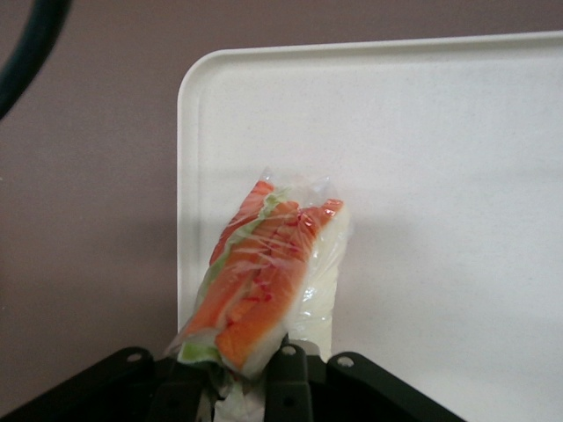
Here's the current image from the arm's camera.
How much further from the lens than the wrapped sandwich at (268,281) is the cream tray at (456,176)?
8.5 centimeters
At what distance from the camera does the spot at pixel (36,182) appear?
28.0 centimeters
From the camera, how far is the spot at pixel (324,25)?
21.9 centimeters
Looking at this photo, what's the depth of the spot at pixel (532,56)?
19.4 centimeters
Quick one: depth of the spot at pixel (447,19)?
20.3 centimeters
